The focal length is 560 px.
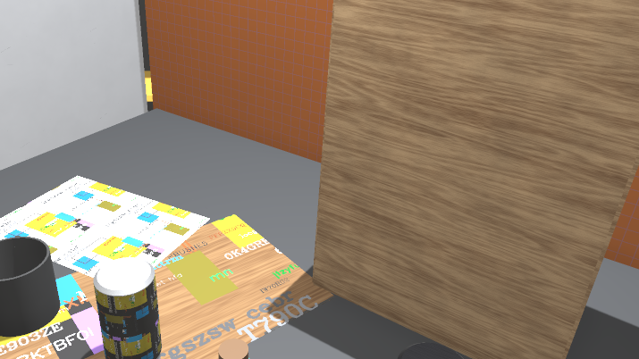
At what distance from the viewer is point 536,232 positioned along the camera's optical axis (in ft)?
1.963

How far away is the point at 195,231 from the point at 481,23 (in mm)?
561

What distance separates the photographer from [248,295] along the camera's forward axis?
78.1 centimetres

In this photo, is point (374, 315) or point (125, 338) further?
point (374, 315)

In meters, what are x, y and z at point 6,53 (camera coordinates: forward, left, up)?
(1.031, 0.592, 0.239)

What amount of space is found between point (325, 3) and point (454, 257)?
0.547 m

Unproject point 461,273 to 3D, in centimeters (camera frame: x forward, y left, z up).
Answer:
(66.9, -16.8, -11.1)

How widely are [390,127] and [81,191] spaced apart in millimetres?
621

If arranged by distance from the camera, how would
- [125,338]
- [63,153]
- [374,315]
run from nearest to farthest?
[125,338] → [374,315] → [63,153]

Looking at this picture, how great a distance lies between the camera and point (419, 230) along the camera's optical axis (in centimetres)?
67.7

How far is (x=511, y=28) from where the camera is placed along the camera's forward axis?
20.90 inches

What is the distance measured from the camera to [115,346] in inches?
24.69

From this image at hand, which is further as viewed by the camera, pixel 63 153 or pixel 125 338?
pixel 63 153

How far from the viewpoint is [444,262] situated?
675 mm

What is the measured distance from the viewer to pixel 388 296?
743mm

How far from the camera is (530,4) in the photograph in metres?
0.515

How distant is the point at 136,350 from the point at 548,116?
19.97 inches
